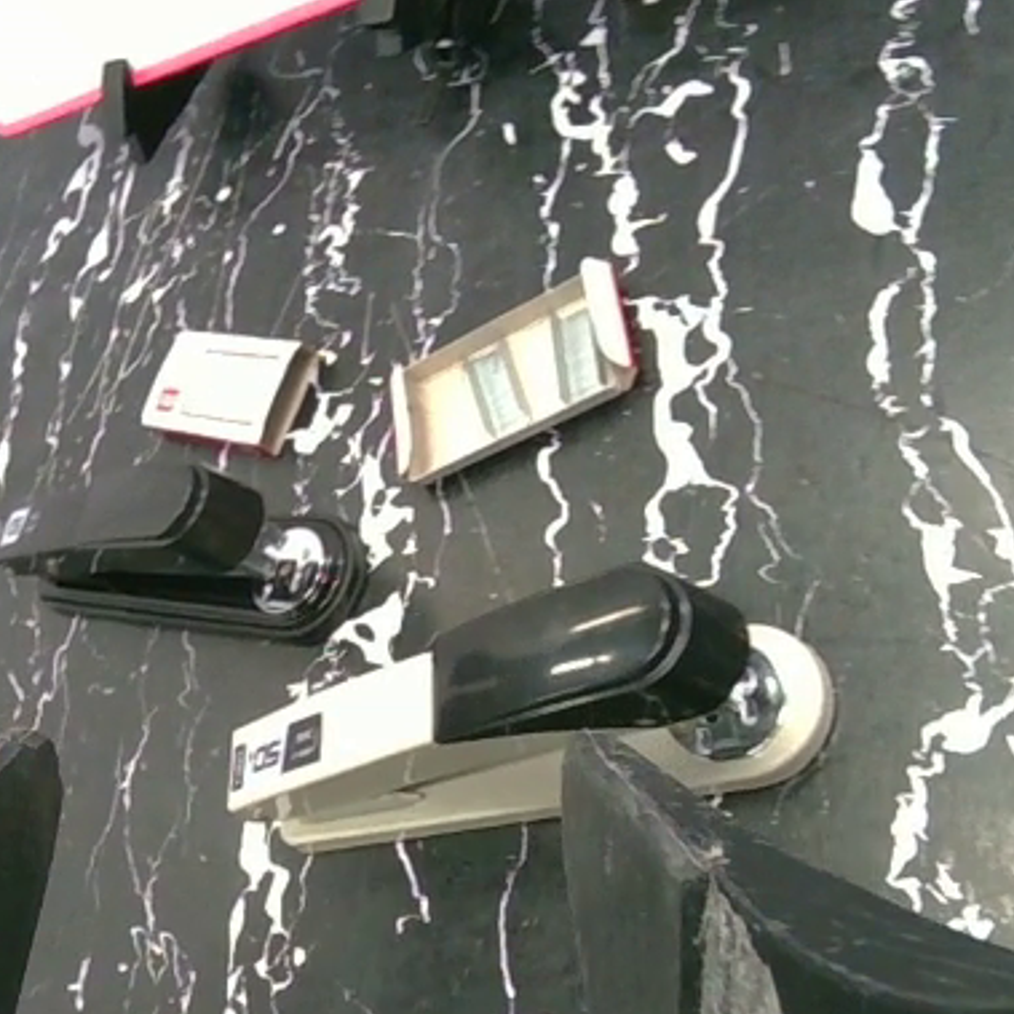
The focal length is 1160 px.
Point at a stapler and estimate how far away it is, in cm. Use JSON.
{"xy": [413, 755], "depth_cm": 26.7}
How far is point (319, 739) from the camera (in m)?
0.29
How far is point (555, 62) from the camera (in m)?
0.38
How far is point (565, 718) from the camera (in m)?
0.24
